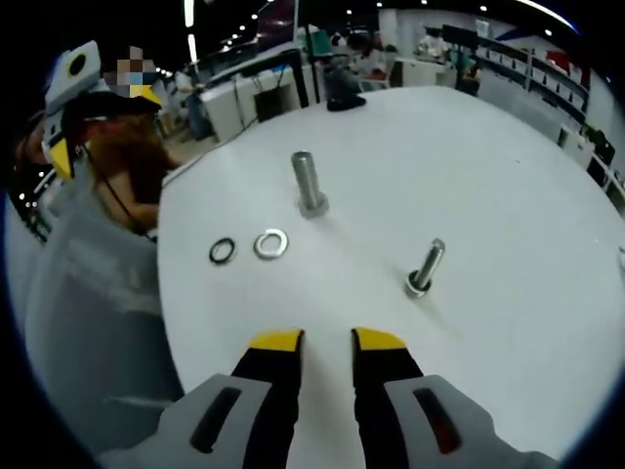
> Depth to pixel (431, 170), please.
about 9.3 in
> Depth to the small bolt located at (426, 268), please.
about 4.7 in
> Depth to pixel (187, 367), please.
about 4.9 in
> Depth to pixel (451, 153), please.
about 10.2 in
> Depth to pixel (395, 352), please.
about 3.0 in
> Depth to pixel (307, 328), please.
about 5.6 in
